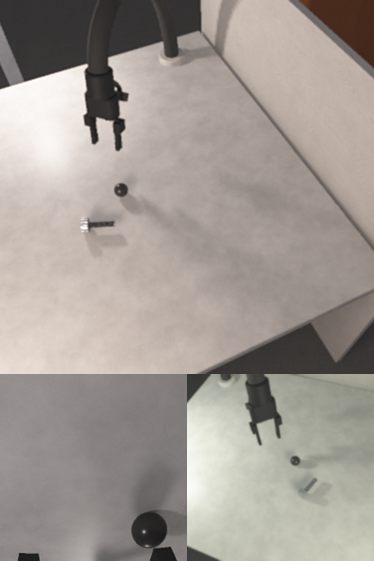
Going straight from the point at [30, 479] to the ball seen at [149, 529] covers 12.0 centimeters.
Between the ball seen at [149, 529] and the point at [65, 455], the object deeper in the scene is the ball seen at [149, 529].
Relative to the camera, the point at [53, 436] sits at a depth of 16.7 centimeters.
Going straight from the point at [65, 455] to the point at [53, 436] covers 2.0 centimeters.
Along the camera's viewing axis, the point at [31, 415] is 15.4 centimeters out.
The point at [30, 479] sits 19.1 centimeters from the camera.
